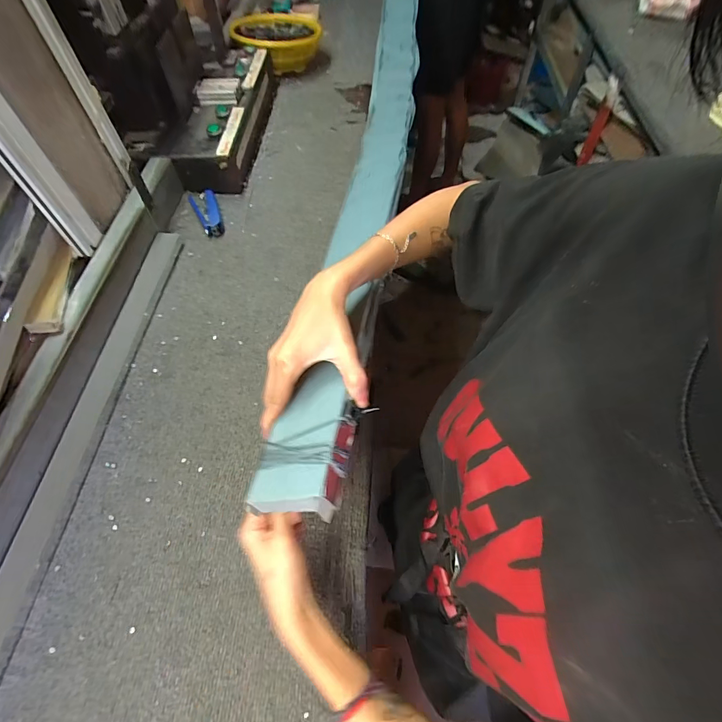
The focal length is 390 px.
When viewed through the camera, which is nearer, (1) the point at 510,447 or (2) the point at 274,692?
(1) the point at 510,447

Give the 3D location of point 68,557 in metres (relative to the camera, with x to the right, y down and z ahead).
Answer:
(-0.336, 0.224, 0.424)

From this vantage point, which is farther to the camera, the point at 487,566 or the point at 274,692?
the point at 274,692

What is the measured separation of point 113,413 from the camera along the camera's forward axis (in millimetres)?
517

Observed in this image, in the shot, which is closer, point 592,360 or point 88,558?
point 592,360

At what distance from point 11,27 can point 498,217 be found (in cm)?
60.7

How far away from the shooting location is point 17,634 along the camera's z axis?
1.258 ft

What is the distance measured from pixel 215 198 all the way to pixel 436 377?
1.04 metres

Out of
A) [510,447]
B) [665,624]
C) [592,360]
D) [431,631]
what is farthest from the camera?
[431,631]

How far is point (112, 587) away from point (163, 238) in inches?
21.14

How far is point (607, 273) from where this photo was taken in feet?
0.77

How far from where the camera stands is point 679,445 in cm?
17.2

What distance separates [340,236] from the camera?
1.915ft

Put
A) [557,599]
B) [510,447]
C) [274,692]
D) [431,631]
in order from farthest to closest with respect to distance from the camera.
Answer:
[431,631]
[274,692]
[510,447]
[557,599]

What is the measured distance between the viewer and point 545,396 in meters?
0.24

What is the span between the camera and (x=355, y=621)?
0.40 m

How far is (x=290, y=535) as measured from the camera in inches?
14.05

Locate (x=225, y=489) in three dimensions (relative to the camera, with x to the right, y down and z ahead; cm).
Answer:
(-16.7, 15.7, 46.4)

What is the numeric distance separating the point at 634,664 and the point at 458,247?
1.133 ft

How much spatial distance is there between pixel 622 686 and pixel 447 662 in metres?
0.29

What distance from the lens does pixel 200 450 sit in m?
0.49

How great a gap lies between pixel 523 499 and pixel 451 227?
27.9cm

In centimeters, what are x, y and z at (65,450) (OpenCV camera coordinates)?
(-38.6, 11.6, 48.1)
